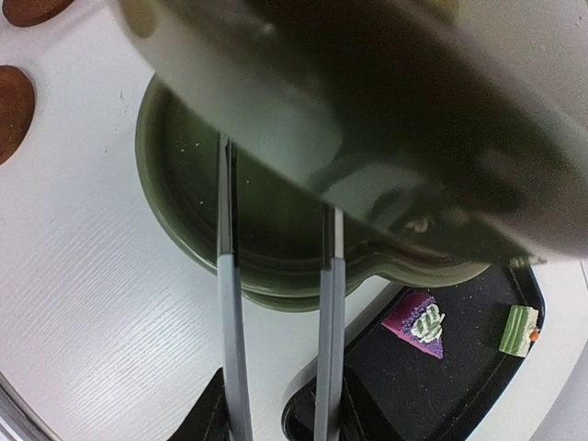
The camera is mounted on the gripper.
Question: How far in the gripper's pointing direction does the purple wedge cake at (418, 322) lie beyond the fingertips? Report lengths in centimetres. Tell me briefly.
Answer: Something like 13 centimeters.

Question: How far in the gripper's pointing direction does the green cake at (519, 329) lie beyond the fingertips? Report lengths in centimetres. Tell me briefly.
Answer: Something like 16 centimeters.

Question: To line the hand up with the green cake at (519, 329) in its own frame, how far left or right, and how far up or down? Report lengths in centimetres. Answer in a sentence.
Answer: The sideways and vertical offset from the gripper's axis to the green cake at (519, 329) is 30 centimeters to the right and 18 centimeters down.

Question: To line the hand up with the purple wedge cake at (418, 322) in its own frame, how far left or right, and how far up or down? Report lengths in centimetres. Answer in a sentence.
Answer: The in-plane displacement from the gripper axis to the purple wedge cake at (418, 322) amounts to 12 centimeters to the right and 11 centimeters down.

